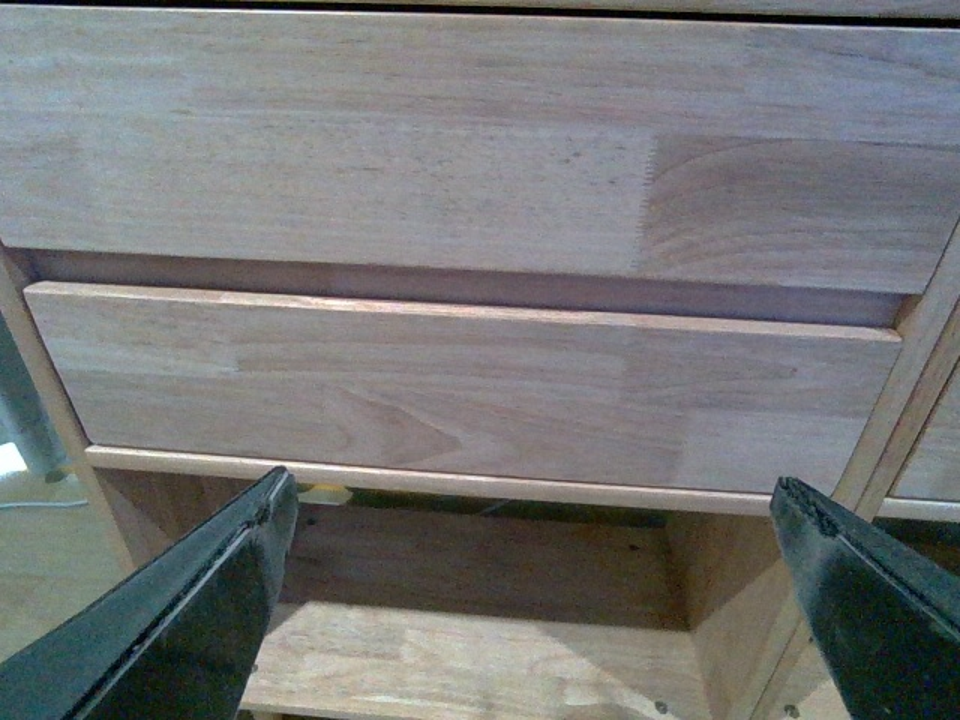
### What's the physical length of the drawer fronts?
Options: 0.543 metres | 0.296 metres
0.543 metres

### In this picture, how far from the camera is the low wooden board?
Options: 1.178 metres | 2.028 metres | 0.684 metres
0.684 metres

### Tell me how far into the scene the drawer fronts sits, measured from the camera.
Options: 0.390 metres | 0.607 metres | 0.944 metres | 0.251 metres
0.390 metres

